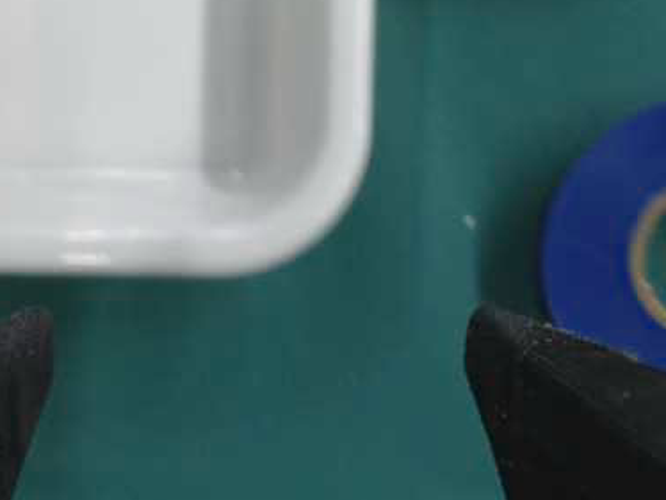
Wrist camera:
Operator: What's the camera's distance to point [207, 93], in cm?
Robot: The depth is 27.8 centimetres.
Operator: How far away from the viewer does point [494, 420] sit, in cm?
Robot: It's roughly 15.1 centimetres from the lens.
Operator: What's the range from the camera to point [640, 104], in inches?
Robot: Estimated at 11.0 inches.
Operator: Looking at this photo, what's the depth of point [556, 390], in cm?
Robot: It's roughly 12.6 centimetres from the lens.
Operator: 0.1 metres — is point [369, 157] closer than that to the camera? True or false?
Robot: False
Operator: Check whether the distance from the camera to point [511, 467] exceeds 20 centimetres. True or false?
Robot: False
